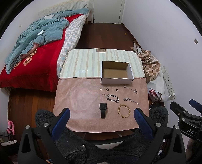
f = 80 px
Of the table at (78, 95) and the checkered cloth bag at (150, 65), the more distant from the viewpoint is the checkered cloth bag.
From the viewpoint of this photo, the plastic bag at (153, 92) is 29.4 inches away.
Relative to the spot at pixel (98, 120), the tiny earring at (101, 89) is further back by 2.9 inches.
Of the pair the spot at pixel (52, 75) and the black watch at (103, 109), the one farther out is the spot at pixel (52, 75).
